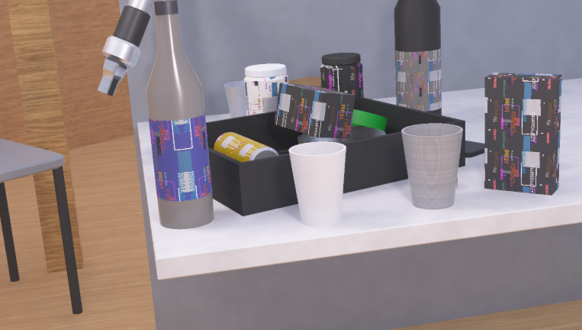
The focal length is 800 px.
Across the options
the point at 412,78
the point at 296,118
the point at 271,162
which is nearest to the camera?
the point at 271,162

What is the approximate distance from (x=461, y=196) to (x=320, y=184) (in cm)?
23.4

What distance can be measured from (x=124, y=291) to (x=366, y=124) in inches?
51.14

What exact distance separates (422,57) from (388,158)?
1.188 feet

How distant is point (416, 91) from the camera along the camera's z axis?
1533 mm

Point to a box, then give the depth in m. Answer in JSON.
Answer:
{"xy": [522, 132], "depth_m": 1.128}

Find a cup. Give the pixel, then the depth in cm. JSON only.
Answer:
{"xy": [319, 181], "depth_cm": 103.6}

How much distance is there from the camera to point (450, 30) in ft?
6.271

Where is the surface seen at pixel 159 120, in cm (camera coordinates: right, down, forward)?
(-17.2, -5.8, 105.0)

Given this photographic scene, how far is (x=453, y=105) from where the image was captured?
5.862 ft

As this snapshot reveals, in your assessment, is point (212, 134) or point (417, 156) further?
point (212, 134)

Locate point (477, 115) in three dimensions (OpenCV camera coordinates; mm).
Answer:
(387, -102, 1664)

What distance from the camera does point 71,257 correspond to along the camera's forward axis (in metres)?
2.233

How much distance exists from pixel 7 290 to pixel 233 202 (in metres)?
1.584

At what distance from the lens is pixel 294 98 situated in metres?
1.324

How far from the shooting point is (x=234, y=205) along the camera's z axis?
114.2cm

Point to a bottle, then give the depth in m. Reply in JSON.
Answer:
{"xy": [178, 130], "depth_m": 1.050}

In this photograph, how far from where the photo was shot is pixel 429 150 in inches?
42.11

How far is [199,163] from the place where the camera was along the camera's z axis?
3.522ft
